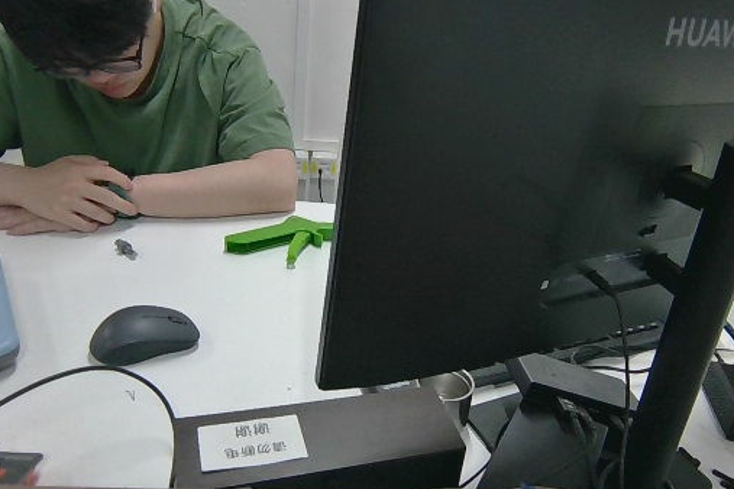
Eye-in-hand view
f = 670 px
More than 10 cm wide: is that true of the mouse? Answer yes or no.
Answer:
No.
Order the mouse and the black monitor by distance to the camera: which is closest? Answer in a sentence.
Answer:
Depth-wise, of the mouse and the black monitor, the nearer is the black monitor.
